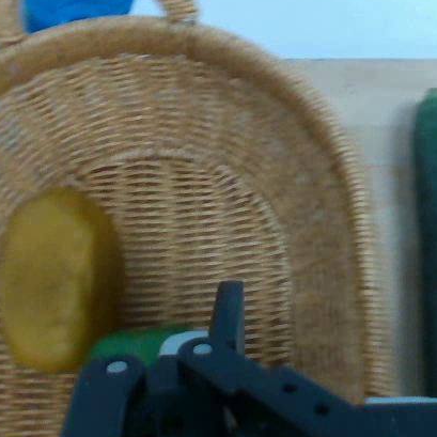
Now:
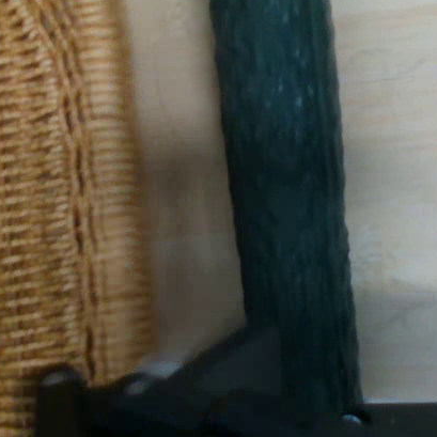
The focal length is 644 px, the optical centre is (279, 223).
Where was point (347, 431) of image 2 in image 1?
on the gripper
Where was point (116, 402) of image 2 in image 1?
on the gripper
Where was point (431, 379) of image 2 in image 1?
out of view
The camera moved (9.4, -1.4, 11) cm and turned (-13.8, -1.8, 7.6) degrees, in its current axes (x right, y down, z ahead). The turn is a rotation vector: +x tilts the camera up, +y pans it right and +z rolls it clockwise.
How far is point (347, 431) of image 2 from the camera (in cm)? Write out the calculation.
Match in image 1: it moves with the camera, so can't triangulate
Depth by eye ≈ 10.2 cm
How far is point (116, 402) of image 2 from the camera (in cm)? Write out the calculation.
Match in image 1: it moves with the camera, so can't triangulate
Depth by eye ≈ 11.9 cm
